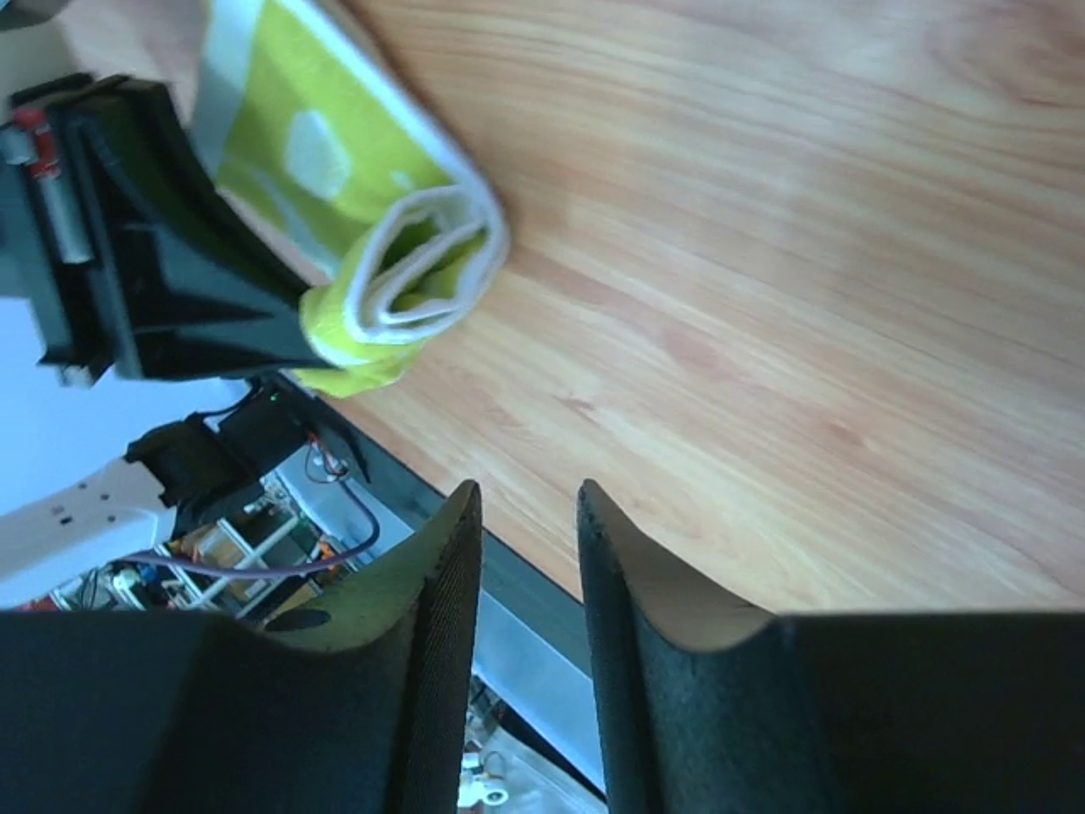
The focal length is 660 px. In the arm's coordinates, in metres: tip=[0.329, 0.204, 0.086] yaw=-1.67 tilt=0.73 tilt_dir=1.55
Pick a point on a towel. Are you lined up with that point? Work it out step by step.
Towel: at (307, 131)
Going straight down, the gripper lands at: (705, 322)
Offset right in the picture ≈ -0.155 m
Offset up in the picture ≈ 0.007 m
Picture right, in the arm's axes = (cos(yaw), sin(yaw)) = (cos(-1.67), sin(-1.67)) = (-0.099, -0.995)
Picture up, in the arm's axes = (-sin(yaw), cos(yaw)) = (0.995, -0.099)
Move = offset right * picture right + offset up * picture up = -0.155 * (-0.099, -0.995) + 0.007 * (0.995, -0.099) = (0.022, 0.154) m
New position = tip + move = (0.329, 0.204) + (0.022, 0.154) = (0.351, 0.358) m
Distance to move = sqrt(0.022^2 + 0.154^2) = 0.156 m
Lined up (within 0.02 m)? 0.156 >= 0.02, so no
